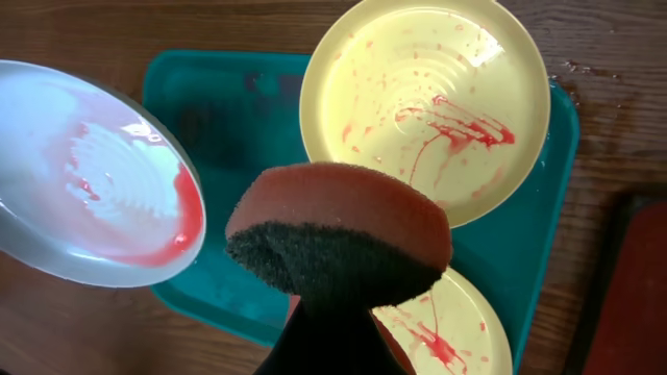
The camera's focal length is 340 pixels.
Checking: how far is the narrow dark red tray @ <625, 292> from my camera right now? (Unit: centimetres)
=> 24.6 cm.
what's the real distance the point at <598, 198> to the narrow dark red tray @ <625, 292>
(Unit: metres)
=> 0.071 m.
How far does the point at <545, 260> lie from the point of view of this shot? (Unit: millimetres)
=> 260 mm.
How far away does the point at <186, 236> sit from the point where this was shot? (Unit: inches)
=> 10.4 in.
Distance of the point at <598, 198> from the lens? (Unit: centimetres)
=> 24.7 cm.
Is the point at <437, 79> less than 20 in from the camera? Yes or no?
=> Yes.
